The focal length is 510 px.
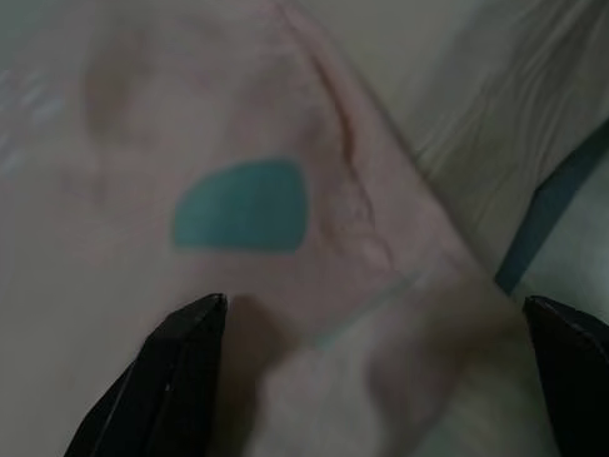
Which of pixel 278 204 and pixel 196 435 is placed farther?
pixel 278 204

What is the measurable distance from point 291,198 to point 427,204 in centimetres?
3.2

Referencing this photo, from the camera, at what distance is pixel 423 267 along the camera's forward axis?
10.3 cm

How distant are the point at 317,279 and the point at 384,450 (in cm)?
3.8

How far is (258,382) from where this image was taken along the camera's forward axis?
101 millimetres

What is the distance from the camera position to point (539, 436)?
0.310 ft

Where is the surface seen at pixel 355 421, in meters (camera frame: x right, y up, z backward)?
(0.010, -0.036, -0.094)

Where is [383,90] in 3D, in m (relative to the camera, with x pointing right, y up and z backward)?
(0.023, 0.039, -0.146)

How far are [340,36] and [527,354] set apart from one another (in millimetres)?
100

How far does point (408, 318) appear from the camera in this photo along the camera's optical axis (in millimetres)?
97

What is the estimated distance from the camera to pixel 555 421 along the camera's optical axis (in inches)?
3.59

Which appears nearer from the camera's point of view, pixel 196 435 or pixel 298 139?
pixel 196 435

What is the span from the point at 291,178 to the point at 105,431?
69 mm

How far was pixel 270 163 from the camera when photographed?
0.408ft

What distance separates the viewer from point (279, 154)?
124 mm

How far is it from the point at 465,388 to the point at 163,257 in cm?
7.5

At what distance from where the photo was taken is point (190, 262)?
0.397ft

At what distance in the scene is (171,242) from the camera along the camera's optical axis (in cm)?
12.6

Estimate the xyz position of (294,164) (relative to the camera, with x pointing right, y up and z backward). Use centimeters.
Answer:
(-0.2, 1.5, -12.3)

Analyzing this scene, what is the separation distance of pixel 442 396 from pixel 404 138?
59mm
